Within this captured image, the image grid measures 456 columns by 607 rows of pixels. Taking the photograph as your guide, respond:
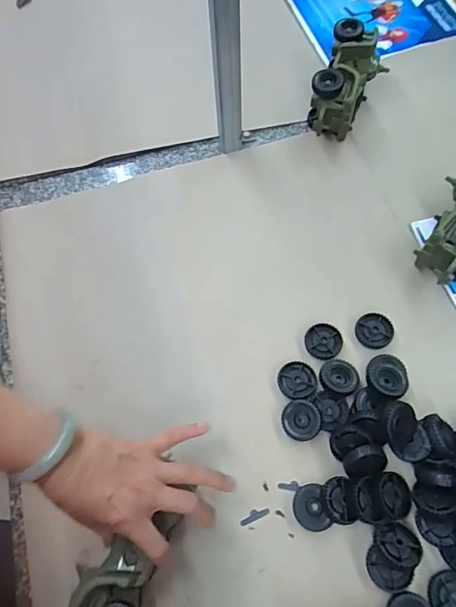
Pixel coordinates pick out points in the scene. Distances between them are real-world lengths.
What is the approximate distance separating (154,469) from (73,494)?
7.0cm

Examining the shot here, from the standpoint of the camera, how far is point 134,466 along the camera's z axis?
39.2 centimetres

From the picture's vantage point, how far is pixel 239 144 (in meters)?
0.674

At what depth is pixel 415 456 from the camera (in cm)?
46.7

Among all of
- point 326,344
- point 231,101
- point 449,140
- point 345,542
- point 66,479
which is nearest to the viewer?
point 66,479

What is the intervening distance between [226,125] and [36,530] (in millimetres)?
580

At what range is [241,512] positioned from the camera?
46.1cm

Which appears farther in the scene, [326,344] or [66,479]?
[326,344]

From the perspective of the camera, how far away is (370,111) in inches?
26.90

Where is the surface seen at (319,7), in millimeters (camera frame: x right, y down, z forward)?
(174, -562, 835)

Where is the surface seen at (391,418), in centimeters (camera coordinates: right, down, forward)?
(16.8, 11.8, 45.3)

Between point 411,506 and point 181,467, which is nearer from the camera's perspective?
point 181,467

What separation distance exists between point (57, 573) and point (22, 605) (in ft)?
0.131

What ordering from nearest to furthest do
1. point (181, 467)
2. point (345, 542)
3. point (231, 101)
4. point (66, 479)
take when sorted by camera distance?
point (66, 479), point (181, 467), point (345, 542), point (231, 101)

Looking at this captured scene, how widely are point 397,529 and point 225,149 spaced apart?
547 mm

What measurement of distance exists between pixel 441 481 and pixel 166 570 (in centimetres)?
28.6

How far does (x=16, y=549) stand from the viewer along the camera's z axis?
0.460 meters

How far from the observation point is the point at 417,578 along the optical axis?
432mm

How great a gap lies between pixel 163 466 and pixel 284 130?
537 mm

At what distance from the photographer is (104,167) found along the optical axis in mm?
684

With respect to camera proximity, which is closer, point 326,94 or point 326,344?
point 326,344

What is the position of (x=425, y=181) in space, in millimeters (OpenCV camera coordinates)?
(308, -190, 686)

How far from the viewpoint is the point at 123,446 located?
0.398 m
